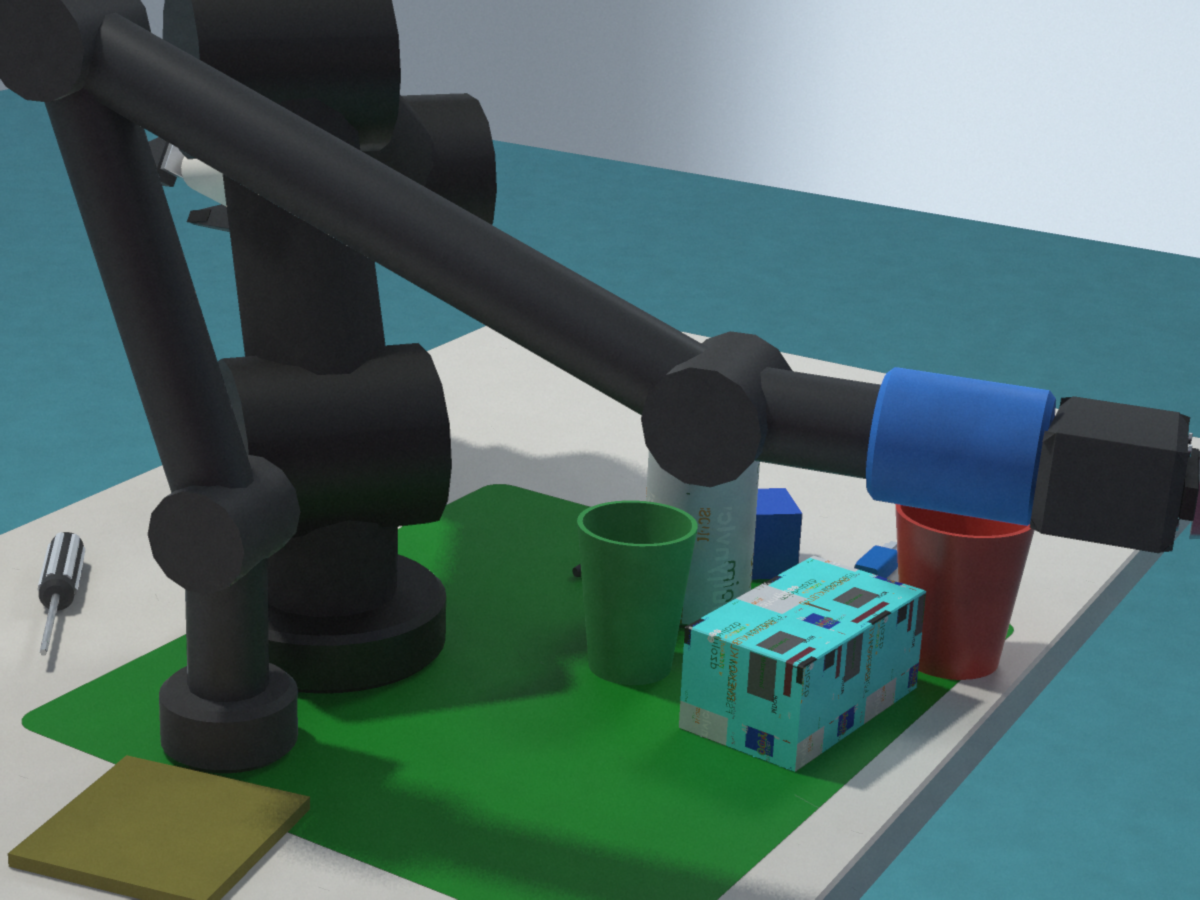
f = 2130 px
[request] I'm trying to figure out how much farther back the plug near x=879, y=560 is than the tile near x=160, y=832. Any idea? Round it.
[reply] About 0.3 metres
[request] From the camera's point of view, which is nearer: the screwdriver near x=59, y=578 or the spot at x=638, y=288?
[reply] The screwdriver near x=59, y=578
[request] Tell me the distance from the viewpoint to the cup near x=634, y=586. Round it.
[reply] About 1.2 metres
